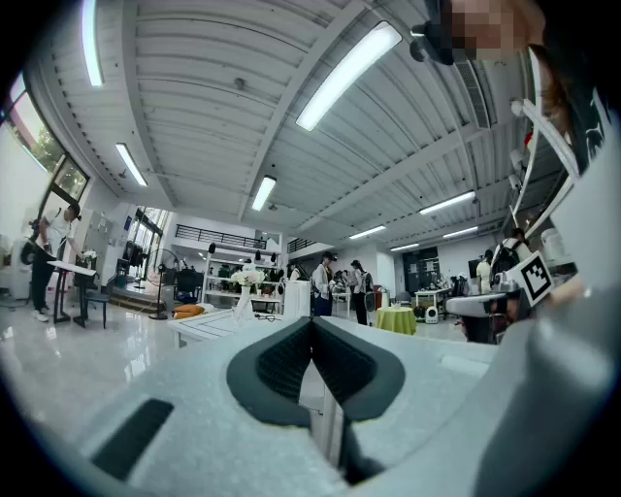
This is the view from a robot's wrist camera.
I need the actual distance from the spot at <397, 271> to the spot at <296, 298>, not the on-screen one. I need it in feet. 17.1 feet.
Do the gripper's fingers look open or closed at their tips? Closed, or nearly so
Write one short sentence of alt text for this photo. A fisheye view past a dark gripper shows people standing around a bright, open workspace with a ribbed metal ceiling.
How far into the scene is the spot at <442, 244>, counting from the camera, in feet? 14.1 feet.
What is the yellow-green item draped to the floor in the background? A cloth-covered table
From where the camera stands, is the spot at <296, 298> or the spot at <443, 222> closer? The spot at <296, 298>.
